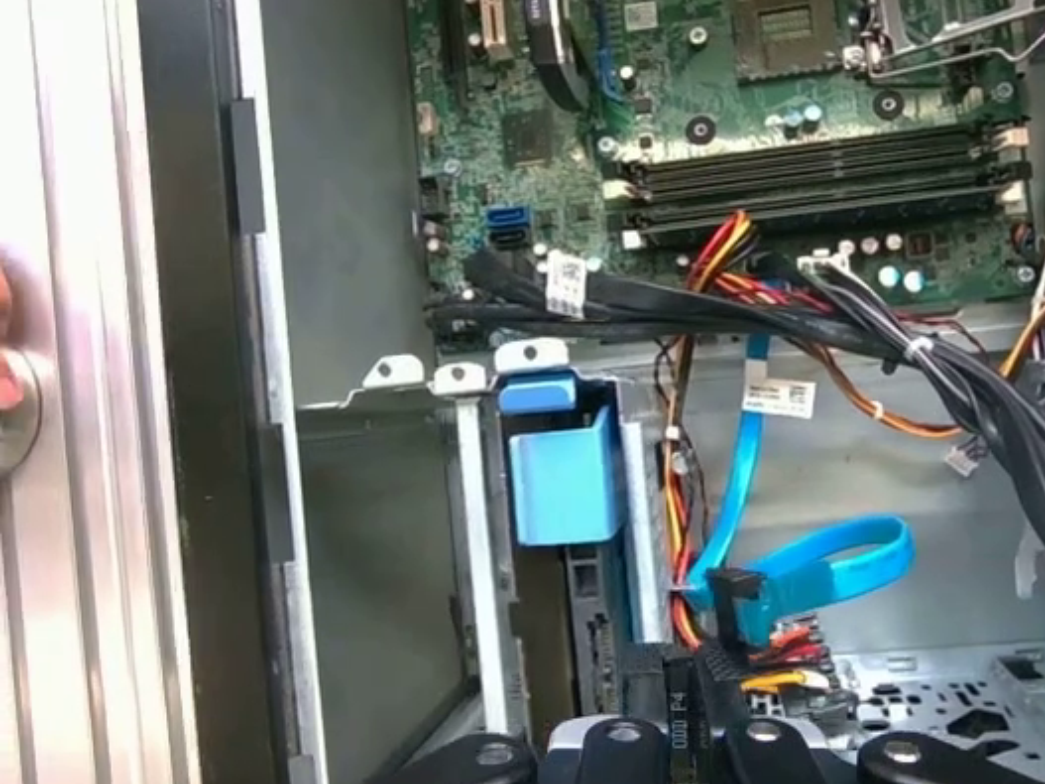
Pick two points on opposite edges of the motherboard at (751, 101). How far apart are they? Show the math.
Real span ≈ 24.7 cm
Opposite edges: (415, 101), (1024, 101)
Apparent span = 1024 - 415 = 609 px
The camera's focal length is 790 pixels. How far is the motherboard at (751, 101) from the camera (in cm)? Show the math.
Distance = focal length * real span / apparent span = 790 * 24.7 / 609 = 32.0 cm
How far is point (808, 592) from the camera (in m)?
0.205
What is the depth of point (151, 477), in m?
0.370
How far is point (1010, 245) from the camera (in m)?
0.304
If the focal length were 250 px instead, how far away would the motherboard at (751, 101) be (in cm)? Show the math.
Distance = focal length * real span / apparent span = 250 * 24.7 / 609 = 10.1 cm
